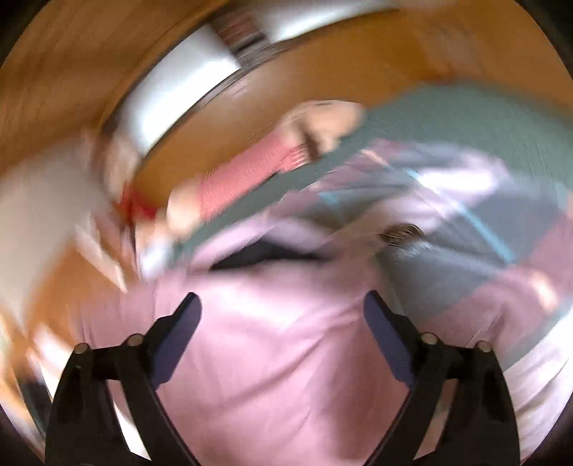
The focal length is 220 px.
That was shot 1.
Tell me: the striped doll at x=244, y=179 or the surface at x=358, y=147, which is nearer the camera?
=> the surface at x=358, y=147
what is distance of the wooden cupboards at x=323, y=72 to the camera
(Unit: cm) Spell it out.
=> ninety-six centimetres
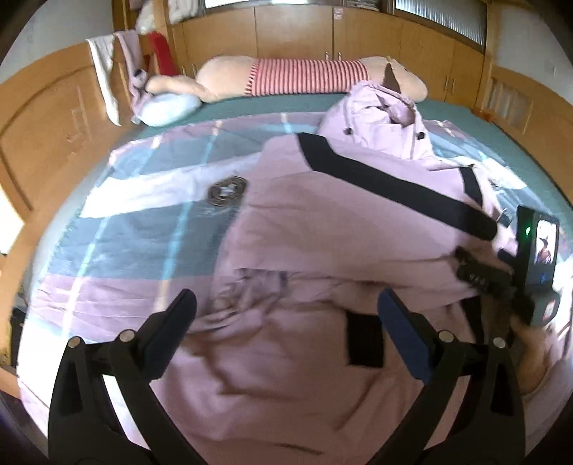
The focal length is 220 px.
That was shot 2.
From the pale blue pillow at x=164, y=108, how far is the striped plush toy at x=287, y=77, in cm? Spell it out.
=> fifty-three centimetres
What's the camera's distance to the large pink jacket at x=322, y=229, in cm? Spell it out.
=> twenty-two centimetres
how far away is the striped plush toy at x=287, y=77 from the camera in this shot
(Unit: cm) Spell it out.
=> seventy-nine centimetres
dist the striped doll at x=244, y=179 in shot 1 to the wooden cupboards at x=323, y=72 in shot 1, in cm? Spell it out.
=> seventy-five centimetres
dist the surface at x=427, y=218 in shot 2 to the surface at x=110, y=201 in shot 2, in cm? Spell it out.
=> sixty-two centimetres
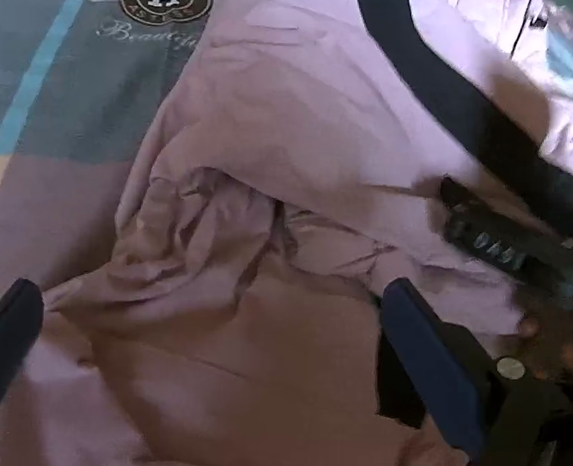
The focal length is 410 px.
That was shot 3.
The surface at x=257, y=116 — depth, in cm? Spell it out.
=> nineteen centimetres
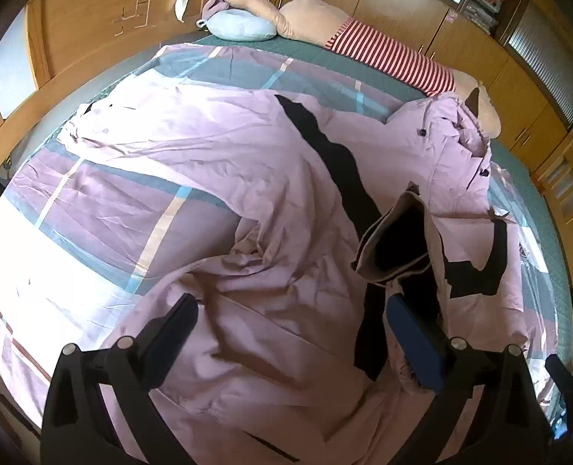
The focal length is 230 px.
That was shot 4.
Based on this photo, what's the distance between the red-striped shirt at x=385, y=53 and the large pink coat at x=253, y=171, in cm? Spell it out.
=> eighty-nine centimetres
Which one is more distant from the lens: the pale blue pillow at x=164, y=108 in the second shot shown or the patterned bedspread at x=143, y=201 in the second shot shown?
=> the pale blue pillow
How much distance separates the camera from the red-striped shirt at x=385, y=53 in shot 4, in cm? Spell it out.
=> sixty-six centimetres
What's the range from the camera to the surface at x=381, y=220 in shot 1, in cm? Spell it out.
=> forty-two centimetres
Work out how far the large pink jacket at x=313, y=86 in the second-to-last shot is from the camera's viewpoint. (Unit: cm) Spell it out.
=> twenty centimetres
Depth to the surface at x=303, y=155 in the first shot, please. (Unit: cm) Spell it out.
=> eighty-seven centimetres
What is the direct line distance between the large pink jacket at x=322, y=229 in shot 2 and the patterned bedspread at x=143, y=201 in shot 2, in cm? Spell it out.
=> thirty-eight centimetres
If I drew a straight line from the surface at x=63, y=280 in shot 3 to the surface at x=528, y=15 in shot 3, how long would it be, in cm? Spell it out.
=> fifty-two centimetres
